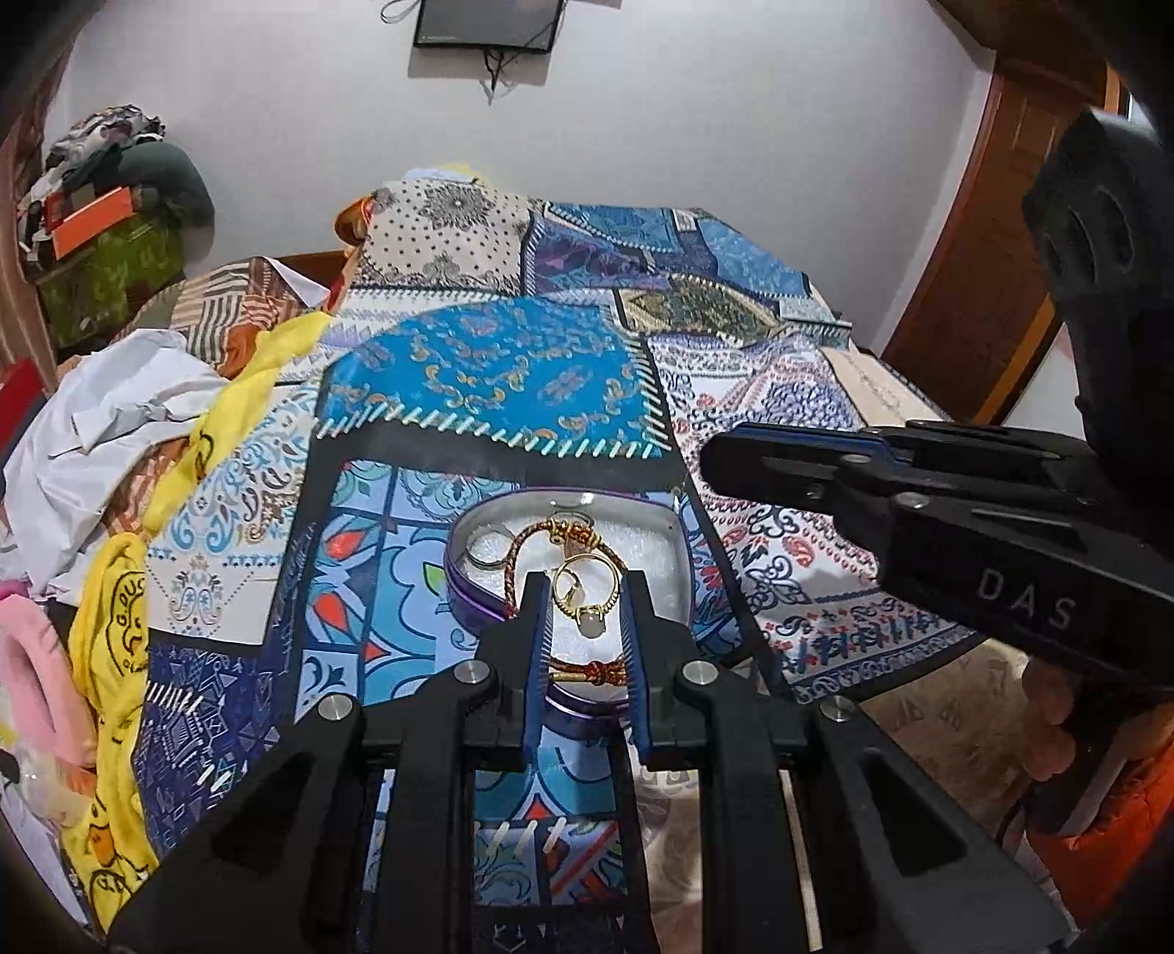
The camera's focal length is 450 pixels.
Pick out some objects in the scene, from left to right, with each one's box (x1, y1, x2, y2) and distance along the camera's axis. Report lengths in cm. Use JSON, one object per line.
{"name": "patchwork bedspread", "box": [134, 180, 973, 952], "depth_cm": 31.4}
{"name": "yellow cloth", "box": [142, 311, 332, 539], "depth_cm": 29.3}
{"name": "white cloth", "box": [266, 257, 329, 308], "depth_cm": 73.3}
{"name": "purple jewelry box", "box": [444, 488, 694, 740], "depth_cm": 12.9}

